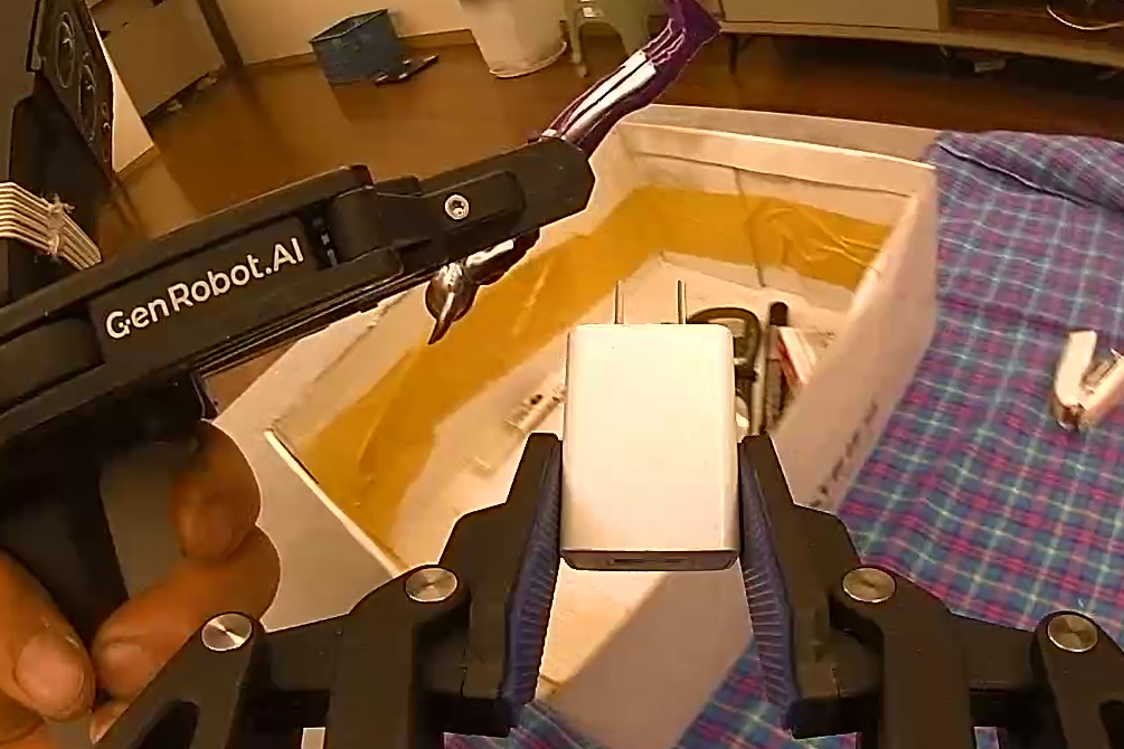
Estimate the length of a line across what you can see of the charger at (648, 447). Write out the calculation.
True span ≈ 2.9 cm
Endpoints: (563, 447), (735, 447)
Apparent span = 735 - 563 = 172 px
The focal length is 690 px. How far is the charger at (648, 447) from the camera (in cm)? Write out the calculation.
Depth = focal length × true span / apparent span = 690 × 2.9 / 172 = 11.6 cm
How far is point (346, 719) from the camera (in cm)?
5.1
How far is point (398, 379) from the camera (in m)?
0.37
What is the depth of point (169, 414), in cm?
11.2
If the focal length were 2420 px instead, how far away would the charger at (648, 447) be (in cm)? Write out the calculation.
Depth = focal length × true span / apparent span = 2420 × 2.9 / 172 = 40.8 cm
